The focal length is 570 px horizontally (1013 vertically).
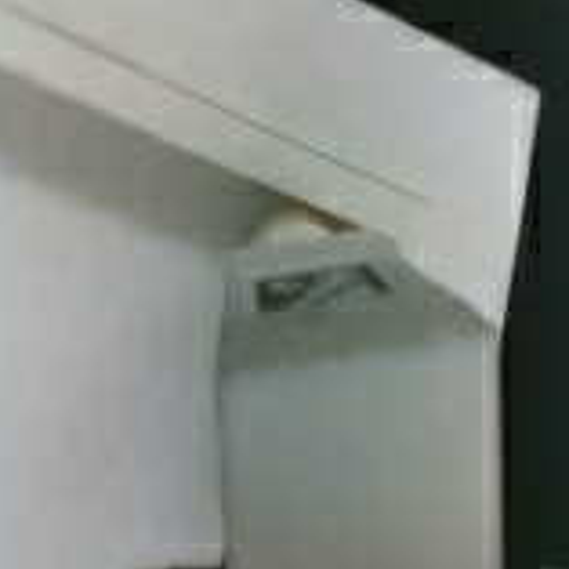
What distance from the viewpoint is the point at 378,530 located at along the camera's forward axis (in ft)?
0.218

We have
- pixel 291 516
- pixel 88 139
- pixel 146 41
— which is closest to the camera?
pixel 291 516

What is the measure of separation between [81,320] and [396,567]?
0.108 meters

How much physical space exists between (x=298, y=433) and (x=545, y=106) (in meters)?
0.121

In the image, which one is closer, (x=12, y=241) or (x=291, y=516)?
(x=291, y=516)

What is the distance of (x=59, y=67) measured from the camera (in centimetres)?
12.0

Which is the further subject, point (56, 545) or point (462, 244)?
point (56, 545)

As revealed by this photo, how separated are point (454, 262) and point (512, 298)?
0.136 feet

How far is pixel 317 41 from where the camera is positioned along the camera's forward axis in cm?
12.3

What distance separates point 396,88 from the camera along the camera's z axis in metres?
0.125

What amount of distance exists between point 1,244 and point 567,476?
6.31 inches

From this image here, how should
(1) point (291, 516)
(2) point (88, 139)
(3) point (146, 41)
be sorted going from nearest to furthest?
(1) point (291, 516)
(3) point (146, 41)
(2) point (88, 139)

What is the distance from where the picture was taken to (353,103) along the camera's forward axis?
12.5 cm

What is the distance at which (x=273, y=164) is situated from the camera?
0.125 meters

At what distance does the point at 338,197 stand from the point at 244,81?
0.025 metres

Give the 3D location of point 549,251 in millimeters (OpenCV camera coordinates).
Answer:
(75, -5, 160)

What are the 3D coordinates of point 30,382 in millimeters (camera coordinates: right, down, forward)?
(-65, 14, 152)

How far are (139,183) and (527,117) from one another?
0.095 m

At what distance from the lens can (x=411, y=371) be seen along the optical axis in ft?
0.216

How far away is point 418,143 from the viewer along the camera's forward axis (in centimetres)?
12.6

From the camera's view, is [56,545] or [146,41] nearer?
[146,41]

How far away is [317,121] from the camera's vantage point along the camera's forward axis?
0.125 m

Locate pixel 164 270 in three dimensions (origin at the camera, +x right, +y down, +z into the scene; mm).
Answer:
(-31, -2, 151)
